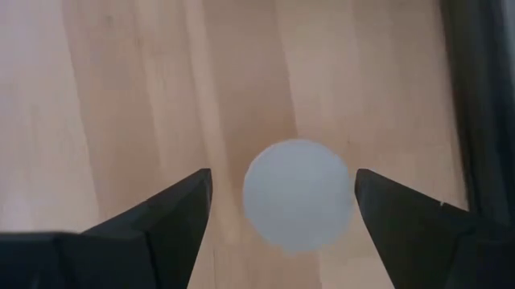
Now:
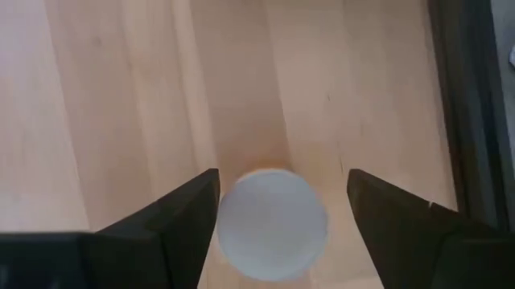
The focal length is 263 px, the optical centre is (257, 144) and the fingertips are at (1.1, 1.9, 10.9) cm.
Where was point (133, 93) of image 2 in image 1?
[143, 76]
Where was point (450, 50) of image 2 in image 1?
[461, 48]
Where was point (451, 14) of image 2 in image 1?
[463, 11]
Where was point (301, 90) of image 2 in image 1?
[309, 79]
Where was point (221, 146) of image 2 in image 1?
[229, 133]
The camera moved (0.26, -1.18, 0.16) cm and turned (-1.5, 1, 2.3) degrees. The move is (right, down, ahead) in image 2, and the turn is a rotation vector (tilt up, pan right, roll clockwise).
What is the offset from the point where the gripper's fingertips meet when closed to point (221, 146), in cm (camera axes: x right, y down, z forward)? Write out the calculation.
Same point in image 1: (229, 133)
Lens distortion: small
Without the rotation = (229, 133) rotated by (1.5, -1, -2.3) degrees = (224, 127)
Disparity in y = 127 - 146 = -19 px
Pixels from centre = 127 - 144 = -17 px
Depth = (focal length * move down - pixels from centre * move ahead) / disparity = (263 * (-1.18) - (-17) * 0.16) / (-19) = (-310.34 - (-2.72)) / (-19) = -307.62 / (-19) = 16.2 cm
Right of the camera = (x - centre x) * depth / focal length = (221 - 257) * 16.2 / 263 = -2.2 cm
Down from the camera = (y - centre y) * depth / focal length = (146 - 144) * 16.2 / 263 = 0.1 cm
From the fingertips = (right, down, depth) - fingertips = (-2.2, 0.1, 16.2) - (1.1, 1.9, 10.9) = (-3.3, -1.8, 5.3) cm
Between the fingers? no
